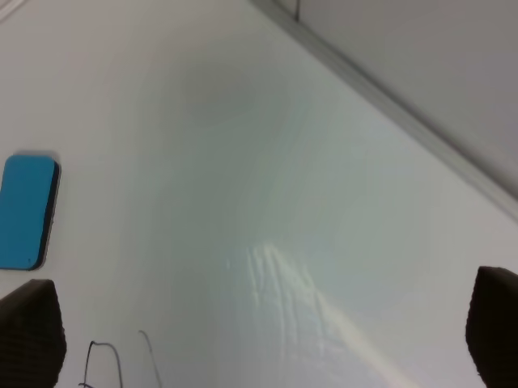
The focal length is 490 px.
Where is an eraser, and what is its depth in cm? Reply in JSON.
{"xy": [28, 212], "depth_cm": 47.5}
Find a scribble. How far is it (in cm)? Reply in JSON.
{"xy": [119, 359], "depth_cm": 43.3}
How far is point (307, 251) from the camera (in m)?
0.464
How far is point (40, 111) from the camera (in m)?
0.522
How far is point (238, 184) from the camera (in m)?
0.489
